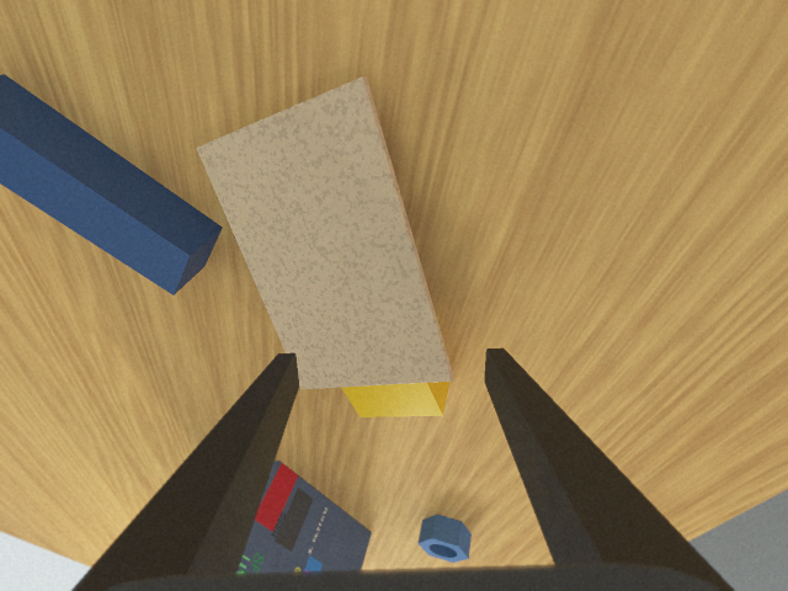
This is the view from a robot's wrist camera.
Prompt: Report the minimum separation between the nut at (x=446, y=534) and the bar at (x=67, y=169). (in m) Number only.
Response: 0.233

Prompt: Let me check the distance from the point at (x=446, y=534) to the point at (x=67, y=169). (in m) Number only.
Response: 0.298

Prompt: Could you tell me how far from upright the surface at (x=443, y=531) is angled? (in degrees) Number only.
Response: 0

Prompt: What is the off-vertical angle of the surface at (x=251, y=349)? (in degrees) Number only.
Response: 90

